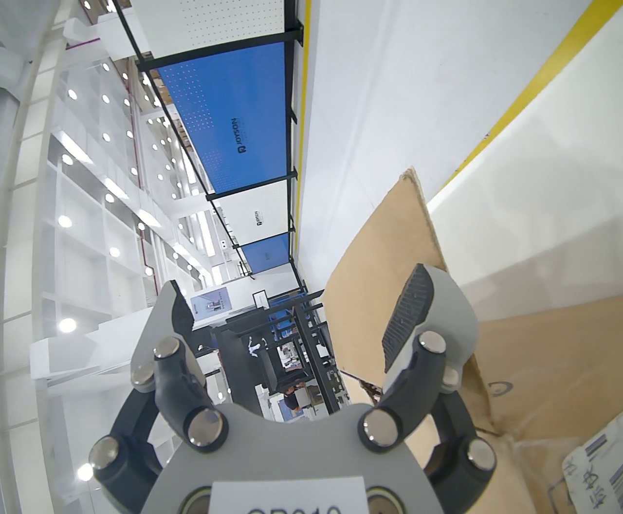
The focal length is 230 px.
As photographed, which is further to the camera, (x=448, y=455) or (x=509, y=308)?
(x=509, y=308)

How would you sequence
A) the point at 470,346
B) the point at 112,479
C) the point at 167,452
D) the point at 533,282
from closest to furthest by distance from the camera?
the point at 112,479 < the point at 470,346 < the point at 533,282 < the point at 167,452

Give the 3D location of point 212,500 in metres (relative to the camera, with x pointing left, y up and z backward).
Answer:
(0.020, -0.049, -0.045)

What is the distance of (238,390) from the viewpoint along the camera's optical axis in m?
0.85

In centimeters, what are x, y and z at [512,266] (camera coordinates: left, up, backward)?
(-19.2, -0.9, -21.9)

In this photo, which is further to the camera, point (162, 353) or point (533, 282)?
point (533, 282)

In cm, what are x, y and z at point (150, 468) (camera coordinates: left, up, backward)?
(4.6, -6.0, -6.2)

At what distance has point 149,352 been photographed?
0.08 m

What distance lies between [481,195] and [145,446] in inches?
11.74

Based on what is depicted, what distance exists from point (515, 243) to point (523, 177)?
0.199ft

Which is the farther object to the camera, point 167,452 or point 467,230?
point 167,452

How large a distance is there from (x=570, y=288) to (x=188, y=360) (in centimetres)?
26.6

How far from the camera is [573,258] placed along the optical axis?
16.9 cm

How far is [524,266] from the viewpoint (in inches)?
8.23

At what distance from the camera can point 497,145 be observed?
19.9cm

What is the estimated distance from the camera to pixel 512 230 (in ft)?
0.69

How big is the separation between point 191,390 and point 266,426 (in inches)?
0.97

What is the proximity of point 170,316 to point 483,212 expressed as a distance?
0.28 m

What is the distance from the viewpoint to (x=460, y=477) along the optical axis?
0.194ft

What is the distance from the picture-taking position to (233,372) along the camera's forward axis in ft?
2.84

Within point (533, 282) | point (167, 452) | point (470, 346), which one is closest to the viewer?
point (470, 346)

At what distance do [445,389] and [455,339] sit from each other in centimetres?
1.6

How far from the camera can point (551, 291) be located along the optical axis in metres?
0.19
